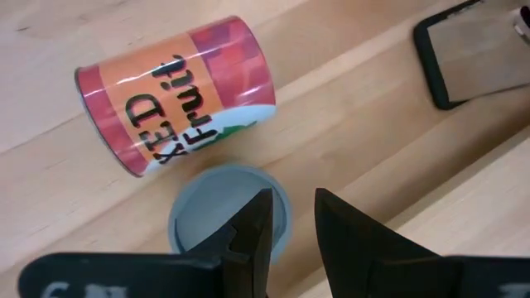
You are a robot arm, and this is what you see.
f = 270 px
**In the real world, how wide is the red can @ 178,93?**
5.4 centimetres.

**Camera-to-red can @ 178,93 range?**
12.3 centimetres.

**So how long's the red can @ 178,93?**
8.4 centimetres.

